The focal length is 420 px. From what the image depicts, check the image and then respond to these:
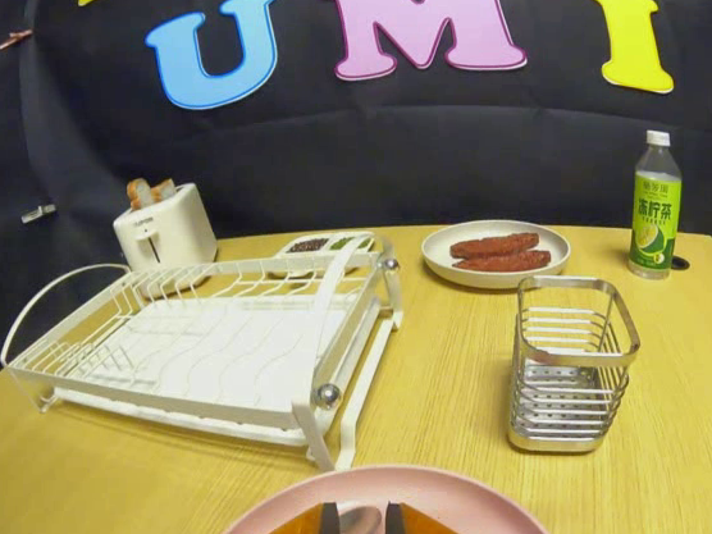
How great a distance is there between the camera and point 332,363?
263 millimetres

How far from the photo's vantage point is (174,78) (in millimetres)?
744

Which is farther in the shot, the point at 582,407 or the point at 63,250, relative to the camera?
the point at 63,250

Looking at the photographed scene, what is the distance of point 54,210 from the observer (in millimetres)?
911

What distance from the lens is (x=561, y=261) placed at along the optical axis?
462 mm

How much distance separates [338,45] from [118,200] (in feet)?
2.12

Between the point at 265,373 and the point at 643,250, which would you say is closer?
the point at 265,373

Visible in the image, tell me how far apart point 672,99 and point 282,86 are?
0.74m

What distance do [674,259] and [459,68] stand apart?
0.49 metres

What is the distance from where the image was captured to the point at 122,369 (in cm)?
43.0

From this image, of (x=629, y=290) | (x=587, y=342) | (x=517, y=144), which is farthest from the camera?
(x=517, y=144)

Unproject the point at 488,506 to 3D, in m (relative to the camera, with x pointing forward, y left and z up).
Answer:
(0.190, -0.076, -0.151)

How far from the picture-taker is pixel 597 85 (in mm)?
599

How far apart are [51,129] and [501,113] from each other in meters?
1.06

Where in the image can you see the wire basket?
(571,361)

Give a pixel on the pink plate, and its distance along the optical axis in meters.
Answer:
[491, 516], 0.185 meters

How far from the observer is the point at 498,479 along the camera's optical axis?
9.04 inches

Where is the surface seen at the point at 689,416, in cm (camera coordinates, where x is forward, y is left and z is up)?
(23.2, -26.6, -12.0)

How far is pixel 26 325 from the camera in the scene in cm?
83.7
